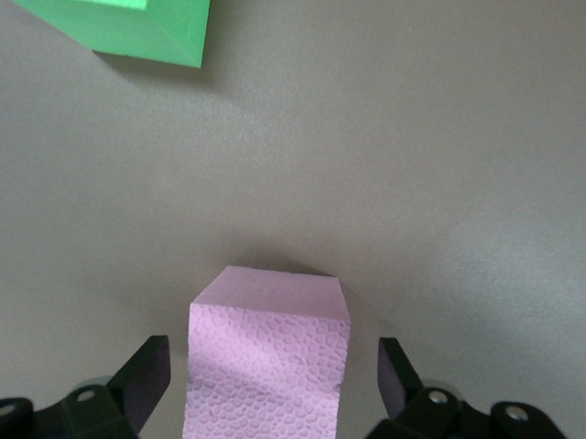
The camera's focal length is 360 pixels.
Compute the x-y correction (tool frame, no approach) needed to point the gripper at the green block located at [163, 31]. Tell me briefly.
Move 43 mm to the left and 141 mm up.
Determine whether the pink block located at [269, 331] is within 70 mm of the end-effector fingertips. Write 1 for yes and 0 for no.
1
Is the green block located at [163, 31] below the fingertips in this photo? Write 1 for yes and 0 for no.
0.
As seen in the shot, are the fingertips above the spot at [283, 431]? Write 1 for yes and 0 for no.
1.
